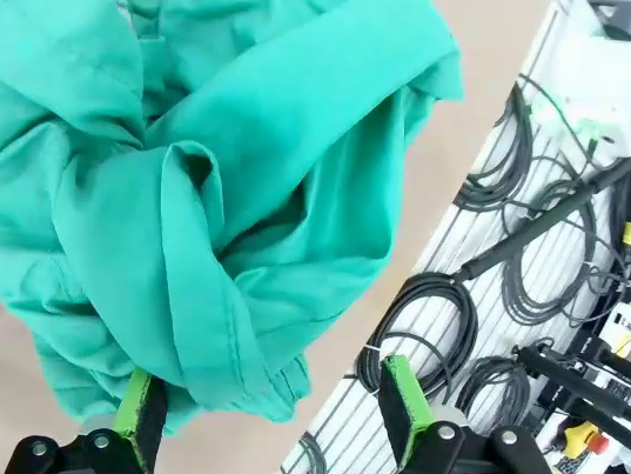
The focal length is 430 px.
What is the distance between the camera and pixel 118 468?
0.270 ft

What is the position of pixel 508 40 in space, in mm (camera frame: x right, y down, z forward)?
(161, -163, 305)

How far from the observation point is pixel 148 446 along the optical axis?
104mm

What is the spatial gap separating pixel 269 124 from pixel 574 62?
55.1cm

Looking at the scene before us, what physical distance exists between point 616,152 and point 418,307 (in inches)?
15.94

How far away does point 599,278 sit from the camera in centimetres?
66.5

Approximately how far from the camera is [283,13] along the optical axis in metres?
0.153

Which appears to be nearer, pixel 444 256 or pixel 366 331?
pixel 366 331

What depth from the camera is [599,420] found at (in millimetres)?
581

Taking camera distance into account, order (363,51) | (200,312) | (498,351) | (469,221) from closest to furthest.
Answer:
(200,312) < (363,51) < (469,221) < (498,351)

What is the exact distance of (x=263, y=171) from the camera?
146mm

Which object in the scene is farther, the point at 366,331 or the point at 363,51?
the point at 366,331

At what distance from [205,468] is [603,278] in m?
0.740

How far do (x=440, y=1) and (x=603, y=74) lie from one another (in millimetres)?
342

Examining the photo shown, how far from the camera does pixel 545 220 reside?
52.5cm

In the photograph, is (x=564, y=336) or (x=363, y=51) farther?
(x=564, y=336)

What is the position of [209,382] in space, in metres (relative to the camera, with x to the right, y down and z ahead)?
(-0.030, 0.041, 0.114)

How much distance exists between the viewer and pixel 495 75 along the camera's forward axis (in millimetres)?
308

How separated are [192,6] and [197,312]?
0.436ft

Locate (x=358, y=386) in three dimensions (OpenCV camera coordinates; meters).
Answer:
(0.056, 0.188, 0.516)

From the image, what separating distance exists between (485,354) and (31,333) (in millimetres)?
582

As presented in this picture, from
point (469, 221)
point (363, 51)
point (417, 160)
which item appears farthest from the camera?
point (469, 221)

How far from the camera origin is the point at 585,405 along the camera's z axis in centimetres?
61.7
